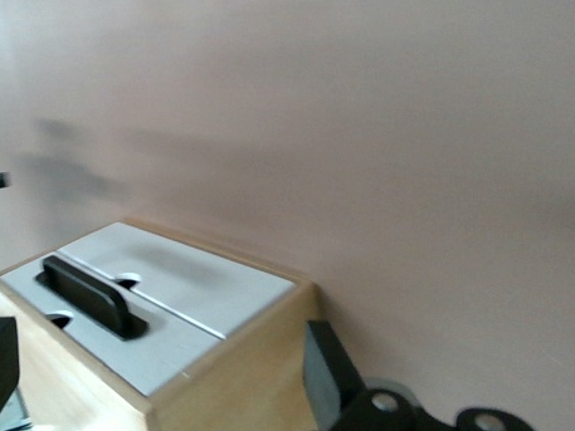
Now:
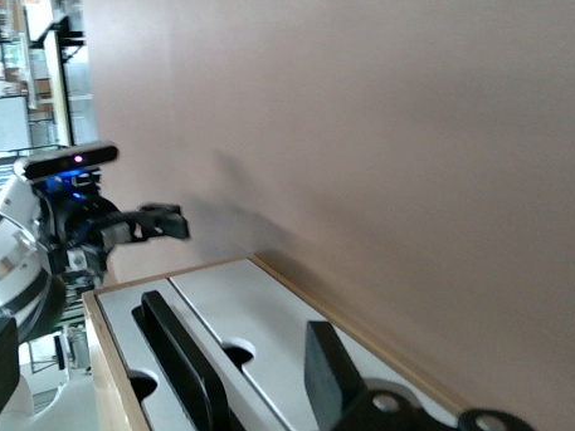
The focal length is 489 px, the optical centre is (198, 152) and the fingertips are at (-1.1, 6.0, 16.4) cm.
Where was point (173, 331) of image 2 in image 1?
[77, 275]
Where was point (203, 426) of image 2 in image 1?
[114, 327]
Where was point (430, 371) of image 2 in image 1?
[264, 256]
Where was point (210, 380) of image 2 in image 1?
[114, 296]
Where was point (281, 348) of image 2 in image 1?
[159, 270]
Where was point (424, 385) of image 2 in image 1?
[263, 267]
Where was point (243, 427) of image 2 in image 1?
[141, 319]
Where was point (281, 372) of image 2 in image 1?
[161, 283]
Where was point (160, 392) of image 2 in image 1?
[76, 320]
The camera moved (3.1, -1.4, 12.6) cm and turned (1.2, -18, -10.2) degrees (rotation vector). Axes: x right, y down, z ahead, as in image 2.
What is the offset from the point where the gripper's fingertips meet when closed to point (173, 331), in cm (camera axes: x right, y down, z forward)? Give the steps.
Same point in image 1: (77, 275)
Lens distortion: small
With the camera's turn undone = (77, 275) rotated by (-1.2, 18, 10.2) degrees = (212, 272)
Shift in y = 272 - 331 = -59 px
Pixels from centre = 272 - 152 = 120 px
Depth = (focal length * move down - pixels from centre * move ahead) / shift = (489 * (-1.4) - 120 * 12.6) / (-59) = (-684.6 - 1512) / (-59) = -2196.6 / (-59) = 37.2 cm
Right of the camera = (x - centre x) * depth / focal length = (173 - 198) * 37.2 / 489 = -1.9 cm
Down from the camera = (y - centre y) * depth / focal length = (331 - 152) * 37.2 / 489 = 13.6 cm
Offset = (right, down, depth) - fingertips = (-1.9, 13.6, 37.2) - (-1.1, 6.0, 16.4) = (-0.8, 7.6, 20.8) cm
Would closing now pinch that exact spot? no
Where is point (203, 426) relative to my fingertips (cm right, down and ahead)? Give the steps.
Same point in image 1: (114, 327)
Lens distortion: small
With the camera's turn undone = (114, 327) rotated by (-1.2, 18, 10.2) degrees = (237, 332)
Shift in y = 332 - 426 = -94 px
Pixels from centre = 332 - 152 = 180 px
Depth = (focal length * move down - pixels from centre * move ahead) / shift = (489 * (-1.4) - 180 * 12.6) / (-94) = (-684.6 - 2268) / (-94) = -2952.6 / (-94) = 31.4 cm
Right of the camera: about 0.3 cm
Down from the camera: about 17.8 cm
Offset = (right, down, depth) - fingertips = (0.3, 17.8, 31.4) - (-1.1, 6.0, 16.4) = (1.4, 11.8, 15.0) cm
Would closing now pinch that exact spot? no
